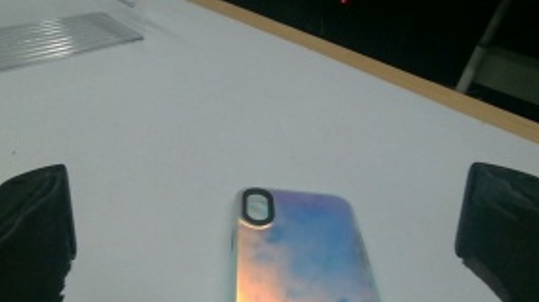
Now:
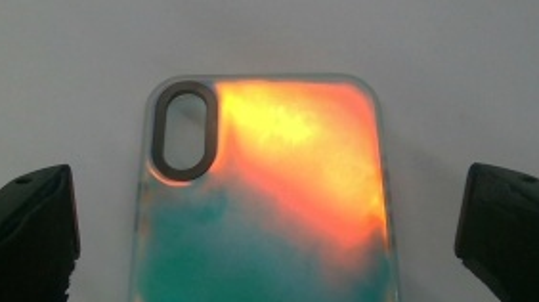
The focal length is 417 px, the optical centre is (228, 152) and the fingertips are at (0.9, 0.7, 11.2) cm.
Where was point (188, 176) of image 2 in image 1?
[262, 223]
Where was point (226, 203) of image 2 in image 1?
[284, 238]
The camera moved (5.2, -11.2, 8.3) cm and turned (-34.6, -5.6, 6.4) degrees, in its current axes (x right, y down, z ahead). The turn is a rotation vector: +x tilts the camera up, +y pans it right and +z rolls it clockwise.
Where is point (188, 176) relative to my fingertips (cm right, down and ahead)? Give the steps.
Match in image 1: (262, 223)
Lens distortion: small
Corrected for the turn = (262, 223) rotated by (34.6, 5.6, -6.4) degrees = (303, -50)
Disparity in y = -50 - 176 = -226 px
Pixels from centre = -50 - 152 = -202 px
Depth = (focal length · move down - pixels from centre · move ahead) / disparity = (417 · (-11.2) - (-202) · 8.3) / (-226) = (-4670.4 - (-1676.6)) / (-226) = -2993.8 / (-226) = 13.2 cm
Right of the camera = (x - centre x) · depth / focal length = (188 - 228) · 13.2 / 417 = -1.3 cm
Down from the camera = (y - centre y) · depth / focal length = (176 - 152) · 13.2 / 417 = 0.8 cm
From the fingertips = (right, down, depth) - fingertips = (-1.3, 0.8, 13.2) - (0.9, 0.7, 11.2) = (-2.2, 0.1, 2.0) cm
Between the fingers? no
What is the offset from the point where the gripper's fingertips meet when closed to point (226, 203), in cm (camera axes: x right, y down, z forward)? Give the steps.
Match in image 1: (284, 238)
Lens distortion: small
Corrected for the turn = (284, 238) rotated by (34.6, 5.6, -6.4) degrees = (328, -35)
Disparity in y = -35 - 203 = -238 px
Pixels from centre = -35 - 152 = -187 px
Depth = (focal length · move down - pixels from centre · move ahead) / disparity = (417 · (-11.2) - (-187) · 8.3) / (-238) = (-4670.4 - (-1552.1)) / (-238) = -3118.3 / (-238) = 13.1 cm
Right of the camera = (x - centre x) · depth / focal length = (226 - 228) · 13.1 / 417 = -0.1 cm
Down from the camera = (y - centre y) · depth / focal length = (203 - 152) · 13.1 / 417 = 1.6 cm
From the fingertips = (right, down, depth) - fingertips = (-0.1, 1.6, 13.1) - (0.9, 0.7, 11.2) = (-1.0, 0.9, 1.9) cm
Between the fingers? maybe
